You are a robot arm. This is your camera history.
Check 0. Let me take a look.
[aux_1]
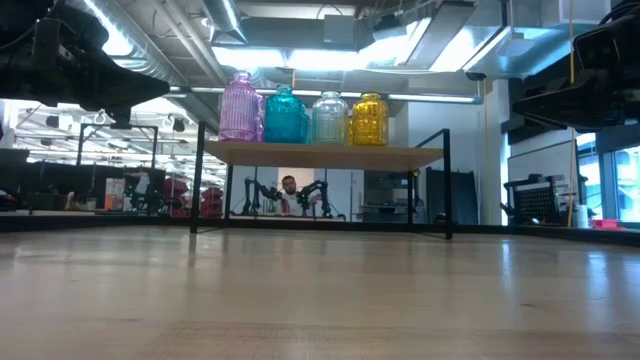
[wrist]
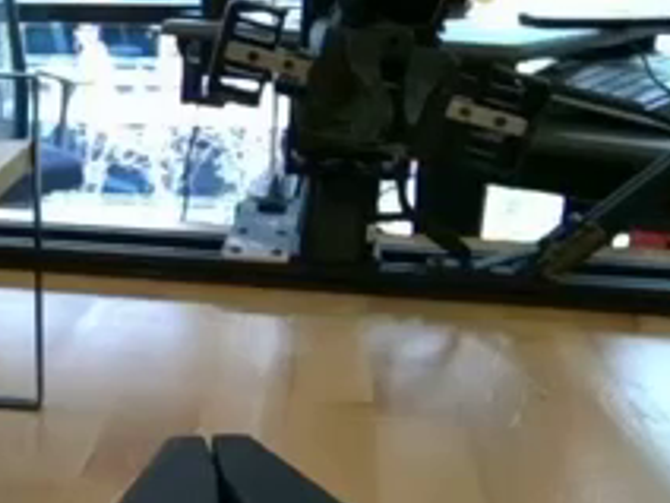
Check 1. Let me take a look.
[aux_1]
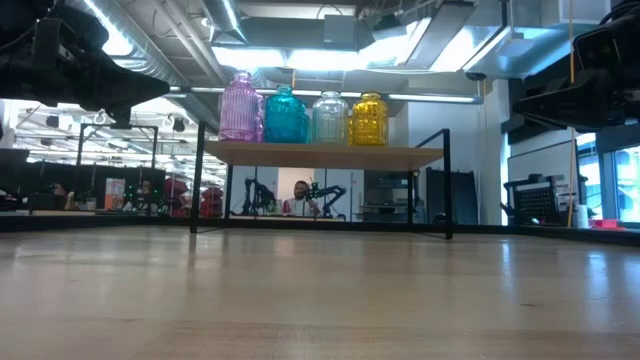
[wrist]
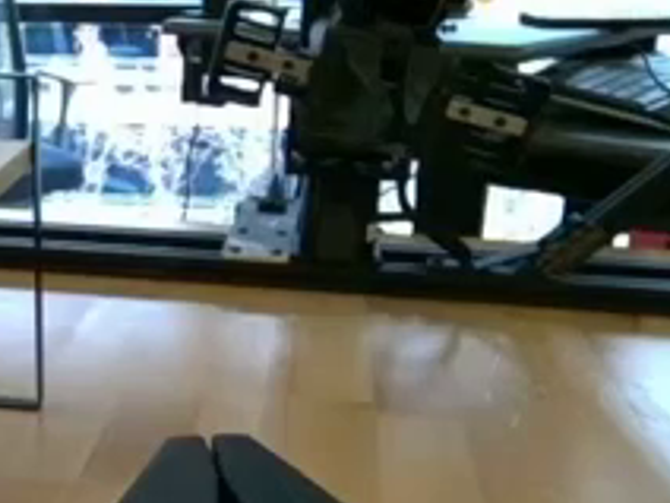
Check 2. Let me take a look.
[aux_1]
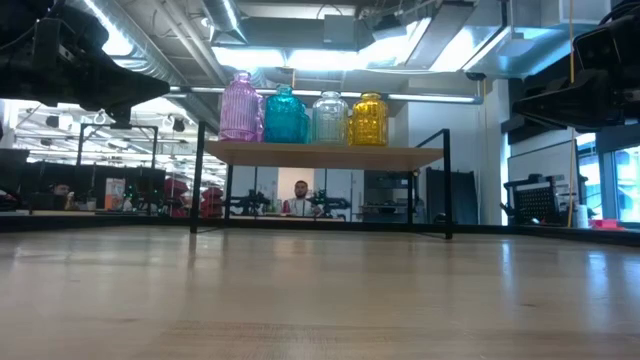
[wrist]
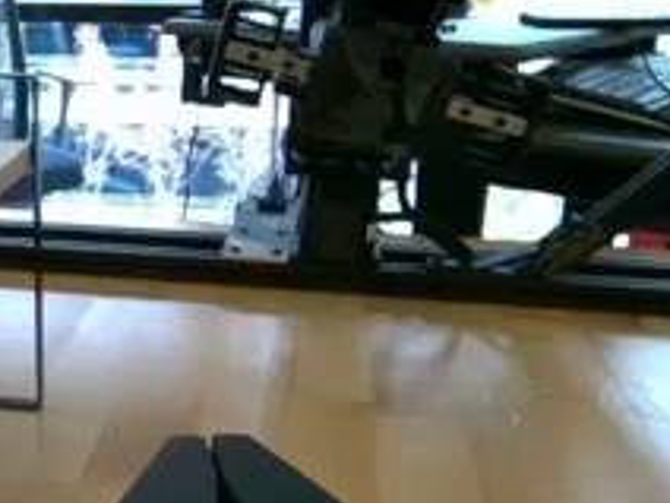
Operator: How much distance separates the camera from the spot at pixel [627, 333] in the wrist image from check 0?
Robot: Close to 741 mm.
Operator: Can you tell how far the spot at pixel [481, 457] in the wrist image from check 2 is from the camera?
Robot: Approximately 540 mm.
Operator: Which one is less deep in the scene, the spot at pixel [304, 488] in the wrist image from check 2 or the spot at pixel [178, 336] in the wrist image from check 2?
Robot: The spot at pixel [304, 488] in the wrist image from check 2 is closest.
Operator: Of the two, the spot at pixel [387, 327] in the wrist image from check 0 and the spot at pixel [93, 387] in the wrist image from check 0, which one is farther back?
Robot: The spot at pixel [387, 327] in the wrist image from check 0 is further.
